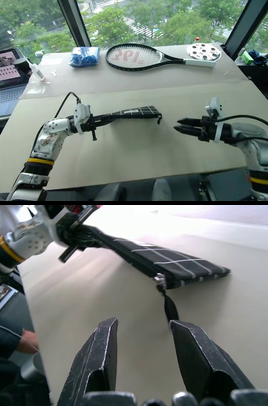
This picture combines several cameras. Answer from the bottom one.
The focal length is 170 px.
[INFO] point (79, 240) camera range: 0.283 m.
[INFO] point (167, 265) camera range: 0.156 m.
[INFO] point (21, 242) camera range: 0.306 m.
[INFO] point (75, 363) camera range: 0.061 m.
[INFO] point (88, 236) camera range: 0.269 m.
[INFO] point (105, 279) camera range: 0.302 m.
